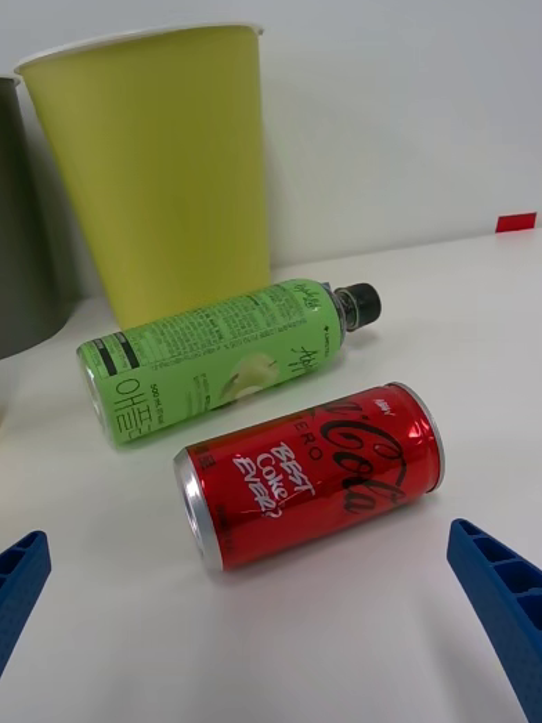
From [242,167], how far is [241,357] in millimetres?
203

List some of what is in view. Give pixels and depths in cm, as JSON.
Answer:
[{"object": "green bottle", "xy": [219, 357], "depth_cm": 31.9}]

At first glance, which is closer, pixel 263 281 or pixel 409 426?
pixel 409 426

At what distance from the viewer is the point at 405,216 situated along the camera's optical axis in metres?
0.633

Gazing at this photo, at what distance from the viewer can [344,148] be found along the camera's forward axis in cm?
59.6

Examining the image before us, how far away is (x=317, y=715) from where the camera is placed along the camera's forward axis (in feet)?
0.542

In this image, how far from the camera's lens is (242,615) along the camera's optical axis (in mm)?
203

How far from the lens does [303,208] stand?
61.9cm

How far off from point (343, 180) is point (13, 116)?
33.6cm

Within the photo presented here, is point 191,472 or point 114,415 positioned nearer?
point 191,472

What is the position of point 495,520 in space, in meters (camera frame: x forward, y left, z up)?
(0.232, -0.096, -0.068)

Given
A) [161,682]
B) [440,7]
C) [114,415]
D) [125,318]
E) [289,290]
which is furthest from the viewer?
[440,7]

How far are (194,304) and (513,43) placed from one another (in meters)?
0.422

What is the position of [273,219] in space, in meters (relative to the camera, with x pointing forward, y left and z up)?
(0.621, -0.002, 0.161)

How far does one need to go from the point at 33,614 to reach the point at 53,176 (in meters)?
0.475

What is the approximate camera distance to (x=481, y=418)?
0.994 ft

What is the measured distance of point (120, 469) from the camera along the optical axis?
0.304 meters

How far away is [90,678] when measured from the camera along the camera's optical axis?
0.611 feet
